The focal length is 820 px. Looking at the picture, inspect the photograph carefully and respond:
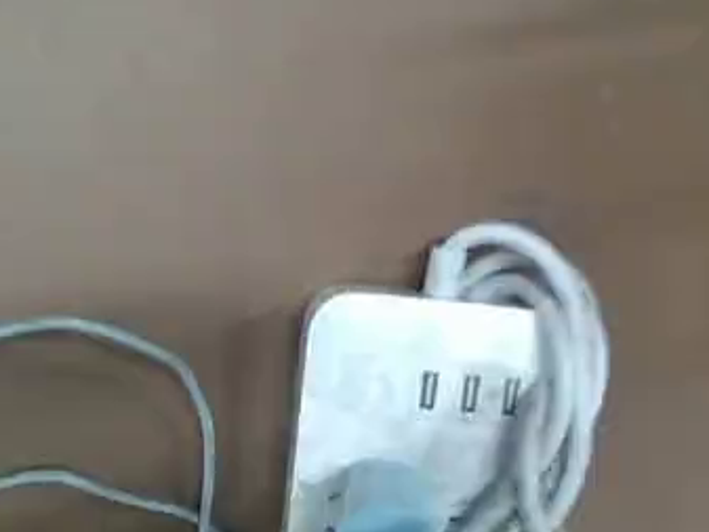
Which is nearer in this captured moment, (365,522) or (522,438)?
(365,522)

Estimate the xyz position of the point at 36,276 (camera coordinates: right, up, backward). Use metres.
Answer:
(-0.096, -0.004, -0.250)

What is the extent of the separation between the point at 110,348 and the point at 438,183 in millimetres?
125

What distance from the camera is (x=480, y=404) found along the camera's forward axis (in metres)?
0.262

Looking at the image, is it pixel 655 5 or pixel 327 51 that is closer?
pixel 327 51

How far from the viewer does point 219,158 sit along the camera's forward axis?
266 millimetres

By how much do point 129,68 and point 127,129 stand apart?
18 millimetres

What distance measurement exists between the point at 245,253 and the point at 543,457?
0.384 ft

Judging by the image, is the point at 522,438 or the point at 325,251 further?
the point at 325,251

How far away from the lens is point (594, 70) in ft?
1.021

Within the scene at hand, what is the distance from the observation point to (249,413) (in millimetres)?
276

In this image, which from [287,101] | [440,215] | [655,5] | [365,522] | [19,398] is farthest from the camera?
[655,5]

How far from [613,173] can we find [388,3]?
11.1 cm

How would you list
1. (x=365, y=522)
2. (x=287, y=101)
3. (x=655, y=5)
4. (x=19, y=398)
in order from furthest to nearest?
(x=655, y=5) → (x=287, y=101) → (x=19, y=398) → (x=365, y=522)

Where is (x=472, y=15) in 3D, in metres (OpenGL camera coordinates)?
(0.042, 0.088, -0.291)

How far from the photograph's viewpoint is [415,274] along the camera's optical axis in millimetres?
293

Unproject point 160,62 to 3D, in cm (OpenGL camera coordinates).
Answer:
(-5.9, 6.2, -25.7)

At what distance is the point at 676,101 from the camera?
32.5 centimetres

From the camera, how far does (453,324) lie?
0.261 meters

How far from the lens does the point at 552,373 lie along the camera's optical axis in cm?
26.0

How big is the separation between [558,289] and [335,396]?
8.2 centimetres

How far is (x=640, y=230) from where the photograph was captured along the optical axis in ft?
1.068
